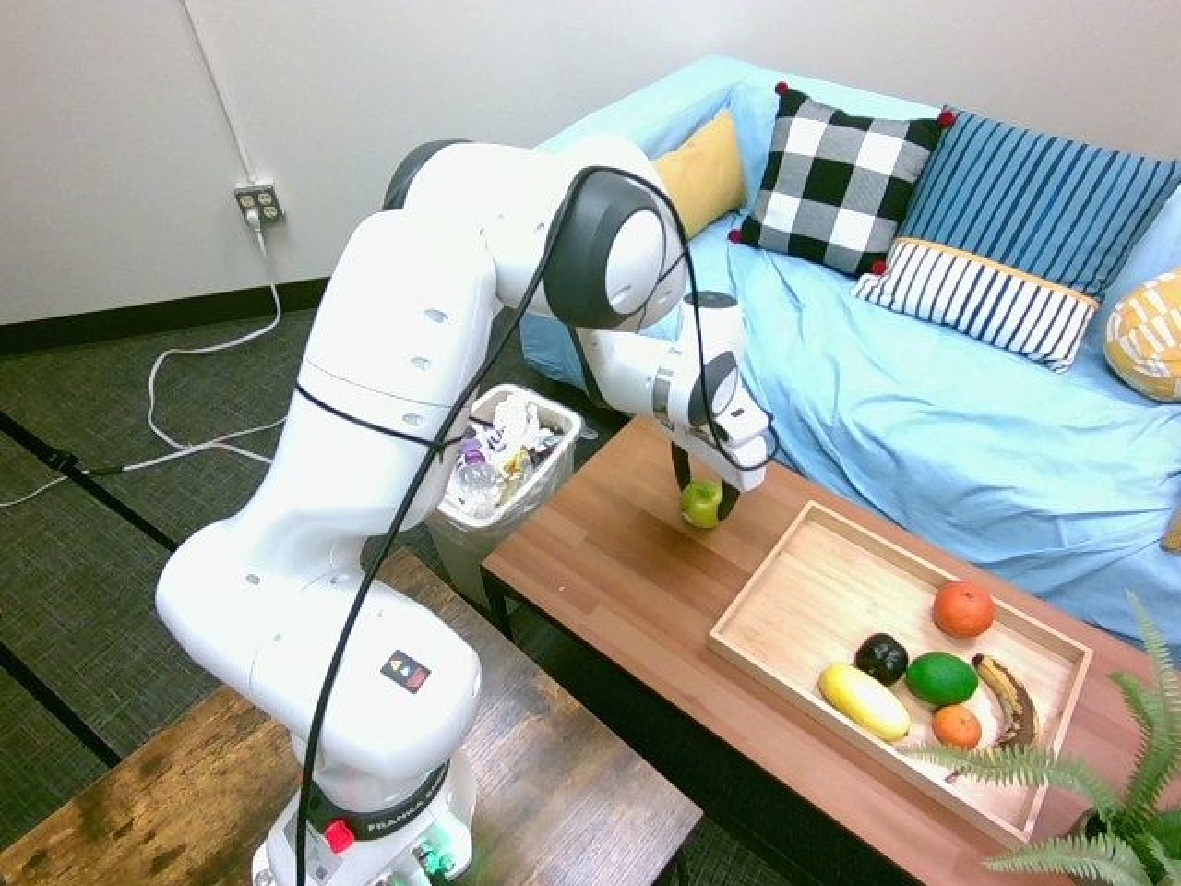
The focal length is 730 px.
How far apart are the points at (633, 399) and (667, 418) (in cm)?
4.6
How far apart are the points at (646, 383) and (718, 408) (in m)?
0.090
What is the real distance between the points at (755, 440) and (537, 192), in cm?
56.3
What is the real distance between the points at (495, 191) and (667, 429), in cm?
64.1
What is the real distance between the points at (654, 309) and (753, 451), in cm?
35.6
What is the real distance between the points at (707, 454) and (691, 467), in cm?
9.9
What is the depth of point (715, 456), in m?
1.001
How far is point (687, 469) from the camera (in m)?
1.108
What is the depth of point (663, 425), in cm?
108.7
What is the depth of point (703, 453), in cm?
102.1
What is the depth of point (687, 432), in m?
1.038
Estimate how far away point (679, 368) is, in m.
0.840
